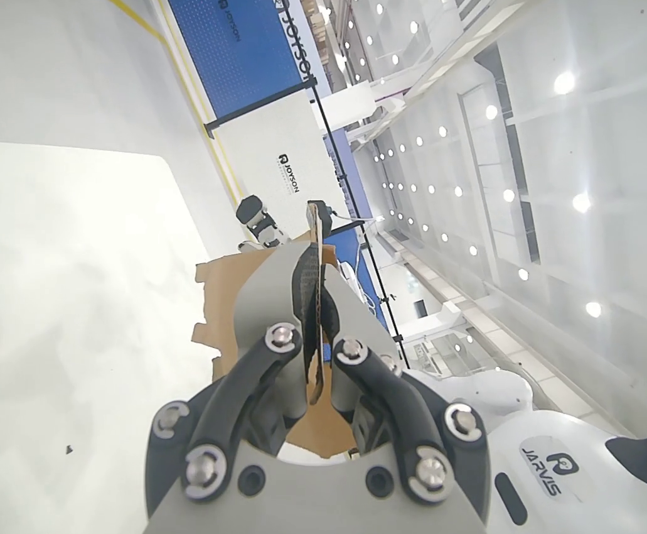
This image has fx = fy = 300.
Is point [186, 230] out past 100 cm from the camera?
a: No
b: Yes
a: No
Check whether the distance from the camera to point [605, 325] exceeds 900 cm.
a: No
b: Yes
a: No
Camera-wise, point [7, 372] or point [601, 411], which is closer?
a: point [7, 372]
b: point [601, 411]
a: point [7, 372]
